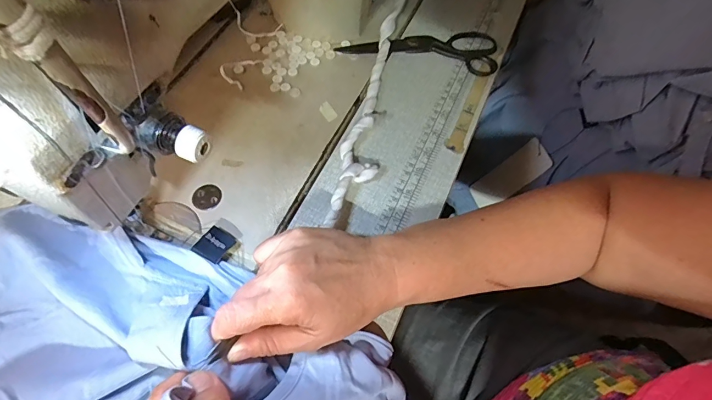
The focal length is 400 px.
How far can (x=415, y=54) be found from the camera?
0.433 metres

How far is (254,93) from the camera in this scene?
15.95 inches

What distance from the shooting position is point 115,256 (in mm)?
306

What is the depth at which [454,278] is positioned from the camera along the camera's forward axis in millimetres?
292

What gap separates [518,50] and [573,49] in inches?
2.87

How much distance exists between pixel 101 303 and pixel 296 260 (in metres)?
0.136

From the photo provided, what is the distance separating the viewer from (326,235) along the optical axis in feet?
0.927

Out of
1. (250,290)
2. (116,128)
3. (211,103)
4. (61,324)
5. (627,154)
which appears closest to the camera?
(116,128)

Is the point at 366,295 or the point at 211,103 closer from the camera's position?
the point at 366,295

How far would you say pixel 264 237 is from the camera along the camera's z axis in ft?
1.095

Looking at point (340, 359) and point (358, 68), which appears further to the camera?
point (358, 68)

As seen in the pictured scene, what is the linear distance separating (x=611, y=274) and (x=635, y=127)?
0.231 m

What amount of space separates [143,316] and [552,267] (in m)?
0.296

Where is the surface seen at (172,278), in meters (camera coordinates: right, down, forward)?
(-0.136, 0.058, 0.298)

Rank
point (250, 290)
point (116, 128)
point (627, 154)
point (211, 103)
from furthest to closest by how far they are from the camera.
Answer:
point (627, 154)
point (211, 103)
point (250, 290)
point (116, 128)

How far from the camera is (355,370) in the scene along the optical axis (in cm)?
26.9

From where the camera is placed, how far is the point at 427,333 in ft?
1.560

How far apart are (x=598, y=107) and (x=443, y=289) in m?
0.336

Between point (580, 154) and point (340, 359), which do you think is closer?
point (340, 359)

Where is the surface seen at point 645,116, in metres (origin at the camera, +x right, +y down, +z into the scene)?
(0.319, -0.092, 0.446)

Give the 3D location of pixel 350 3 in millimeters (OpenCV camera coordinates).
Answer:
(-5, -201, 413)

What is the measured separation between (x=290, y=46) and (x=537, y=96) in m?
0.322

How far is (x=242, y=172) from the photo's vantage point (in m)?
0.362
